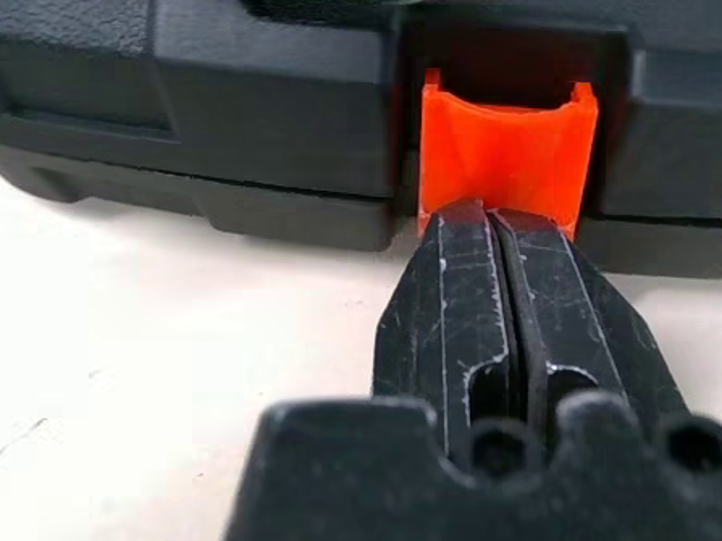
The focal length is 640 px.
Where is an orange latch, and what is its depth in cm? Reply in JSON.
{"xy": [520, 159], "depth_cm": 10.4}
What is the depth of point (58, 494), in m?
0.11
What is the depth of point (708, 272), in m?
0.14
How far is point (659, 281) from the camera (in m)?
0.14
